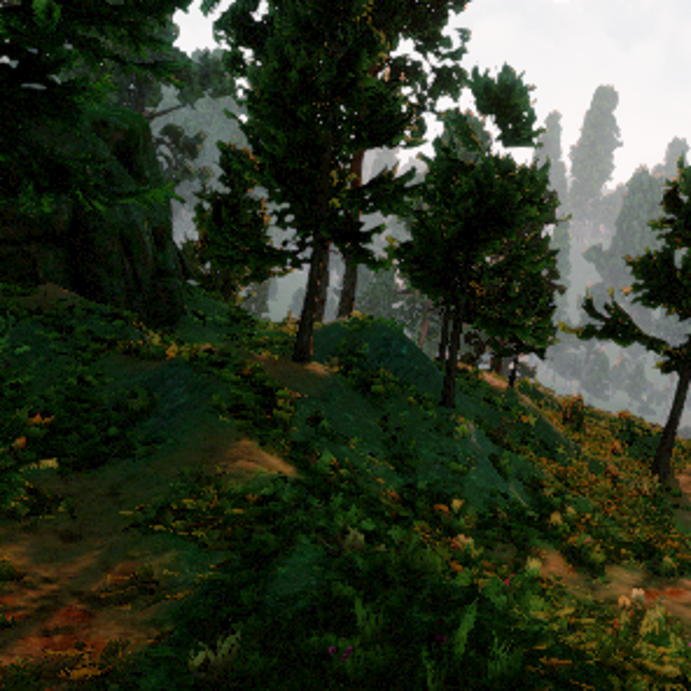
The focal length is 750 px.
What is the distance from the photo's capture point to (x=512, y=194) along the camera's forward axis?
12.6 metres

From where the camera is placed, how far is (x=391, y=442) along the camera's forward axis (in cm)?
1195

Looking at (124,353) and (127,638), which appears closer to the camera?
(127,638)

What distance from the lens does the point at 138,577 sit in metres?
6.98

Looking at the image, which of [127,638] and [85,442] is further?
[85,442]

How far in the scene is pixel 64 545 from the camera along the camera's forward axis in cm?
787

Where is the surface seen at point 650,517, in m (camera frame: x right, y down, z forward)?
(7.09, 4.02, 16.23)

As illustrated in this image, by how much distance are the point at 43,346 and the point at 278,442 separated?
4714 mm

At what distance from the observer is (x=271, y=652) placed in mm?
5218

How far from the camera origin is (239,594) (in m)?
6.17

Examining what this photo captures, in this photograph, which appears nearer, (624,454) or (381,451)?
(381,451)

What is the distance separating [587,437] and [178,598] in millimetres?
17002

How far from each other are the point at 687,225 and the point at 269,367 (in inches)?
504

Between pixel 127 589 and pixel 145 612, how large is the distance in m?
0.39

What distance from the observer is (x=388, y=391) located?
43.2 feet

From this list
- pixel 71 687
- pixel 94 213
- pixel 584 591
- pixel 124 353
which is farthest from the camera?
pixel 94 213

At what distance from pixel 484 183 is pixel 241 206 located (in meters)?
22.3

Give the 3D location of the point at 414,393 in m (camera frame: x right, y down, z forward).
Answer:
(1.30, 0.90, 13.59)

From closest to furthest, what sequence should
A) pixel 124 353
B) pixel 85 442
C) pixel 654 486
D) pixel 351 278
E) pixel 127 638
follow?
pixel 127 638 < pixel 85 442 < pixel 124 353 < pixel 654 486 < pixel 351 278

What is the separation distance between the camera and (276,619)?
5363mm

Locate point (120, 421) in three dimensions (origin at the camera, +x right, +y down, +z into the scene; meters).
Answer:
(-3.12, 1.14, 11.55)

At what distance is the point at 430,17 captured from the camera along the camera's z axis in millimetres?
30226

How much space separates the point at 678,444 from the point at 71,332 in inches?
730
